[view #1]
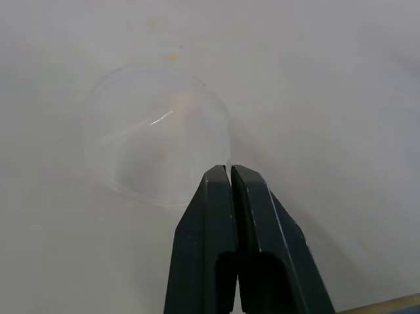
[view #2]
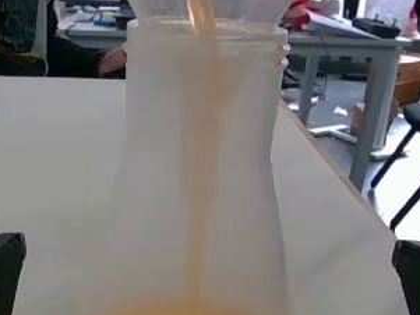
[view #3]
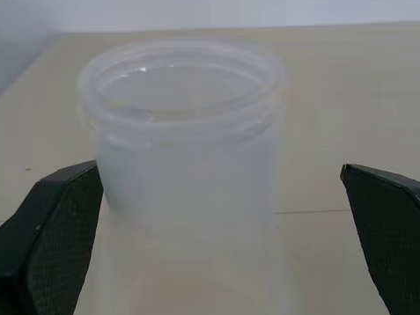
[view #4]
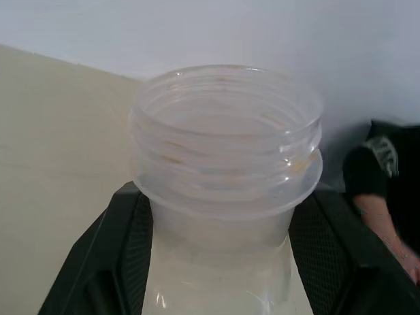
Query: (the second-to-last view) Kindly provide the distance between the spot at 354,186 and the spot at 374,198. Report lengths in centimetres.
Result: 1.2
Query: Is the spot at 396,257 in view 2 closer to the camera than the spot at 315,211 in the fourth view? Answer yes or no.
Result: No.
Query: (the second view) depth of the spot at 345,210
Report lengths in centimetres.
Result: 38.3
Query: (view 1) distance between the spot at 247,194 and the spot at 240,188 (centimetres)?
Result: 0.5
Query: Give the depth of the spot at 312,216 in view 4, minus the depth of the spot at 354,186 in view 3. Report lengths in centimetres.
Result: -2.6
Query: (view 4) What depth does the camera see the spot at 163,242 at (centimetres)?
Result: 8.6
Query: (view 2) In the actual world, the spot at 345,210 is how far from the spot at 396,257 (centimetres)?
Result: 28.5
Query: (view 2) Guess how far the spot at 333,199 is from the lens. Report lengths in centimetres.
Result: 40.0
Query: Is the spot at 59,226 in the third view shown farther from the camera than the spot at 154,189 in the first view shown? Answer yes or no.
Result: No.
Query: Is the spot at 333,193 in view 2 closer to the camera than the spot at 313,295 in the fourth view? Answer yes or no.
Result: No.
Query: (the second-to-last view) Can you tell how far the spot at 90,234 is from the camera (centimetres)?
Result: 8.2
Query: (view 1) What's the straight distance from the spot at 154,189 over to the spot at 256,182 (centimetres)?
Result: 8.0
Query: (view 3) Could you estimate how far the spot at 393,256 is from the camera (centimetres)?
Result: 7.7
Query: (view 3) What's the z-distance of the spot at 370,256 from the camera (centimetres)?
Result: 8.6
